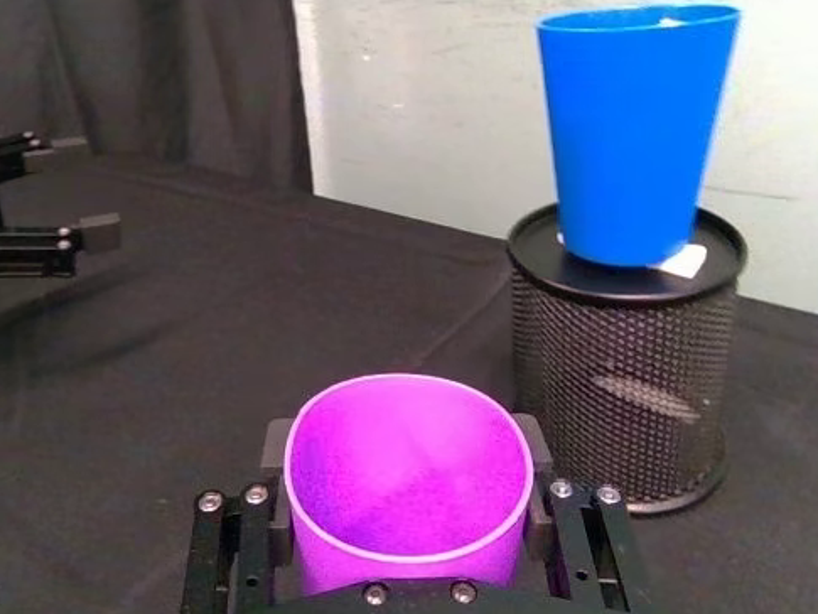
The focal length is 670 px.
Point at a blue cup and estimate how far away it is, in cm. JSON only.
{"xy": [633, 75], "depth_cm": 19.7}
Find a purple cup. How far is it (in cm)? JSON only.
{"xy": [409, 469], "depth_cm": 16.5}
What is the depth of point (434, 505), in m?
0.165
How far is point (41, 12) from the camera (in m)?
0.754
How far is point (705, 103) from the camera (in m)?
0.204
